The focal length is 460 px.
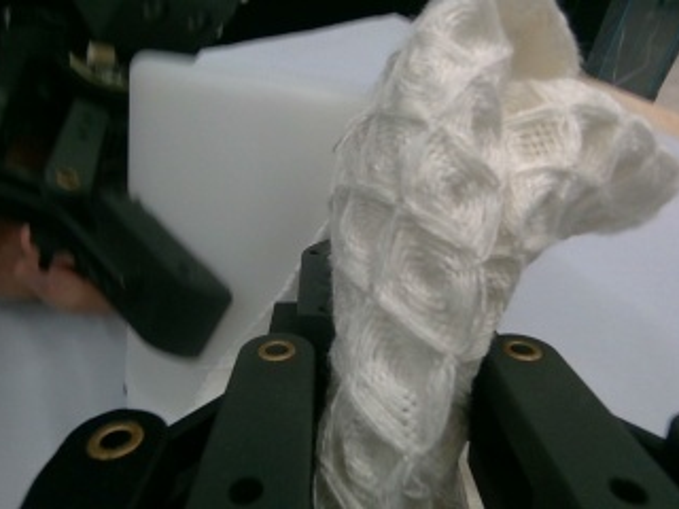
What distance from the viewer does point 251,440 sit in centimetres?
5.6

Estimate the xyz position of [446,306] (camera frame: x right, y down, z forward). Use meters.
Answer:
(0.015, 0.007, 0.065)

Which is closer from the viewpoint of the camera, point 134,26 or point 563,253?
point 134,26

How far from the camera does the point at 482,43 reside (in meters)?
0.069

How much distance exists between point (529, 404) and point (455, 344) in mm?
12

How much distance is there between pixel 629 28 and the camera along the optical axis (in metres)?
1.429

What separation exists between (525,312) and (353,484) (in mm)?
191

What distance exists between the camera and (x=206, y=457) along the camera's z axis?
0.173ft

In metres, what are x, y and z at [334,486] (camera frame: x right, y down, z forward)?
(-0.001, 0.035, 0.069)

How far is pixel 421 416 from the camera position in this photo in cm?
6.5

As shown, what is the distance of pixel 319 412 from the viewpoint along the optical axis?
73mm

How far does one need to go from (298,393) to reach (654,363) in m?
0.216

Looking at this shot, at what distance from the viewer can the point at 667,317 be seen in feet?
0.769

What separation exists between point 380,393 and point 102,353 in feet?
0.625

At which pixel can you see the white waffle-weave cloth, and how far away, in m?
[459,213], 0.064 m

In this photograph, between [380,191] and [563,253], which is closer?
[380,191]

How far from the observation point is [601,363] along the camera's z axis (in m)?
0.214

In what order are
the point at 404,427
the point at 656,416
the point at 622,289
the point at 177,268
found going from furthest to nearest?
the point at 622,289, the point at 656,416, the point at 177,268, the point at 404,427
